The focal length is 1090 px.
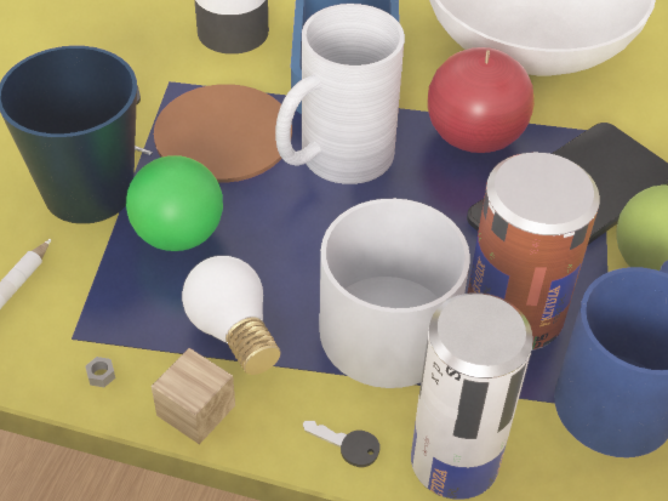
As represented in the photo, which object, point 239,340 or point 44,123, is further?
point 44,123

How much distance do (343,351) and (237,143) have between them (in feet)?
0.713

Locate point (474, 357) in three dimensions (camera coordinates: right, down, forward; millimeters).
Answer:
(70, 53, 541)

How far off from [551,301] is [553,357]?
0.055 m

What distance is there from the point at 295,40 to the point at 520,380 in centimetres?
39.2

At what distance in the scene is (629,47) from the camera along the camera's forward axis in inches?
35.91

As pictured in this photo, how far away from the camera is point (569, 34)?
0.916 meters

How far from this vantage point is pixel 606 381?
61.0cm

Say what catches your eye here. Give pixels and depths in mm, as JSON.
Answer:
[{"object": "cup", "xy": [69, 104], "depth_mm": 772}, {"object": "mug", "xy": [346, 95], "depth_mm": 735}]

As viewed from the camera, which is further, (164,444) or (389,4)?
(389,4)

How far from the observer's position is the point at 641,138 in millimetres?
840

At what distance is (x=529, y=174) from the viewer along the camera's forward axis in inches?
25.17

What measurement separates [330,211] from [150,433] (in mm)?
212

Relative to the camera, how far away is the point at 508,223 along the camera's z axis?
2.037 ft

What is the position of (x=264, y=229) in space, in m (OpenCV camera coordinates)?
(-0.049, -0.015, 0.769)

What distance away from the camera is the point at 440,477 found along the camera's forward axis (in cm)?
61.9

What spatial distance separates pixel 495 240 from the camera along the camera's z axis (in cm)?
64.0

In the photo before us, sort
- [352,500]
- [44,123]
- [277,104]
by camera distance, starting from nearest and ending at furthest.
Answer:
[352,500]
[44,123]
[277,104]
